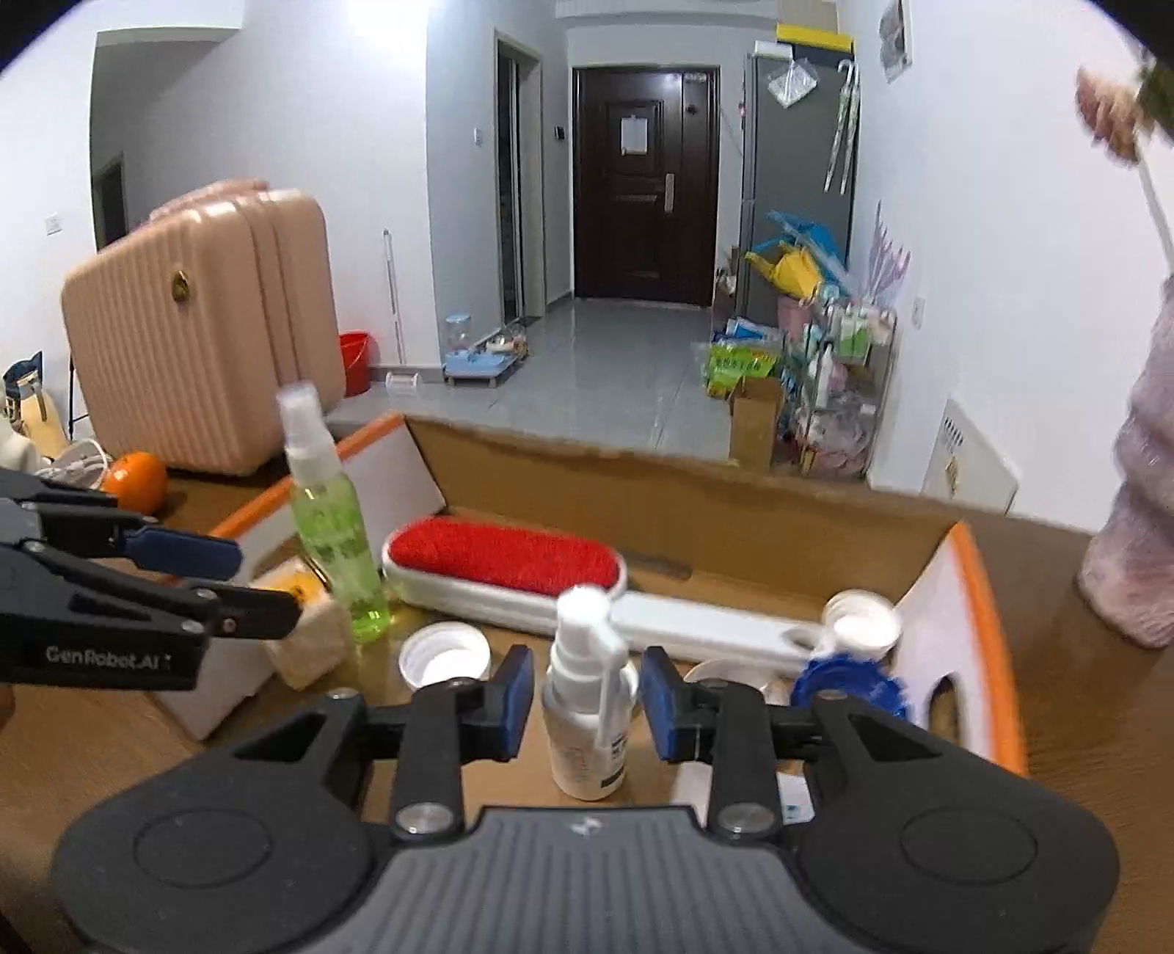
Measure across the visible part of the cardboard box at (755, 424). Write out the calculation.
True size ≈ 16.4 cm
Endpoints: (731, 423), (777, 425)
Apparent size = √((777 − 731)² + (425 − 423)²) = 46 px
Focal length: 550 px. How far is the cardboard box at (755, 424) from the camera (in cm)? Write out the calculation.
Depth = focal length × true size / apparent size = 550 × 16.4 / 46 = 196.1 cm
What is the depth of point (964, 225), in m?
0.93
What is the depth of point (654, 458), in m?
0.27
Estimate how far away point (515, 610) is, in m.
0.25
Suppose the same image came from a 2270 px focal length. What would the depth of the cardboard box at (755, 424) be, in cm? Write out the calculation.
Depth = focal length × true size / apparent size = 2270 × 16.4 / 46 = 809.3 cm
